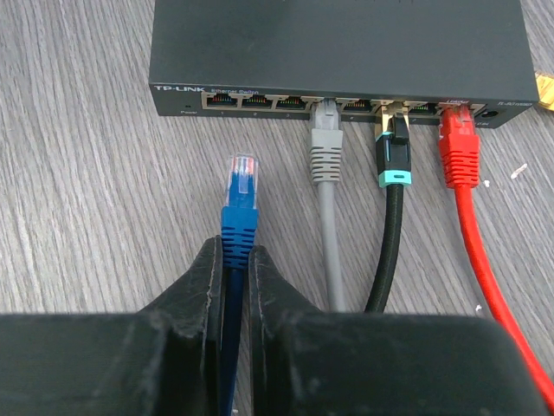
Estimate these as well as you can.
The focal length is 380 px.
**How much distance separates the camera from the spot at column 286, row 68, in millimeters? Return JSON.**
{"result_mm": 147}

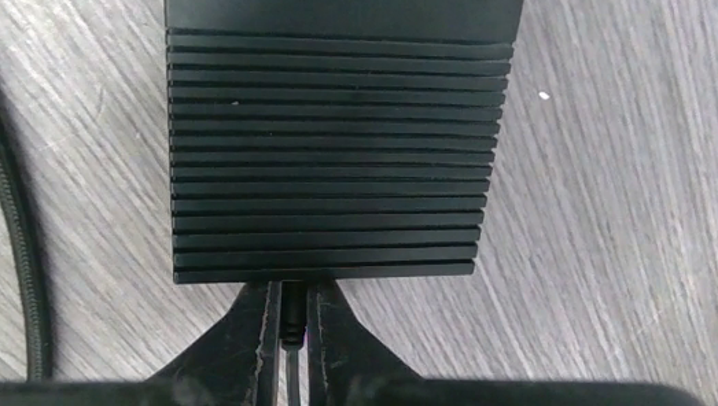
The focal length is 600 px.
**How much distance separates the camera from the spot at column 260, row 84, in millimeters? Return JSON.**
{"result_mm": 107}

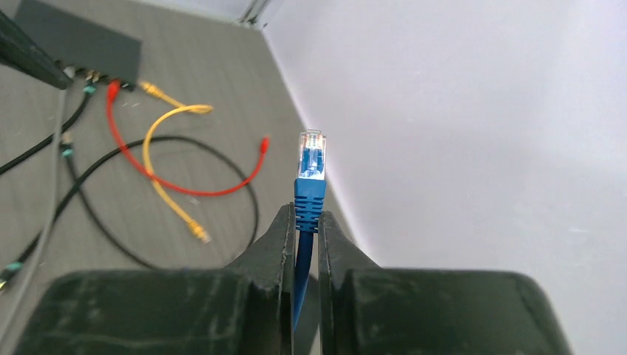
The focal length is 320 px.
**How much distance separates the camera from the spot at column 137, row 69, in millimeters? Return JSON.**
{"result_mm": 533}

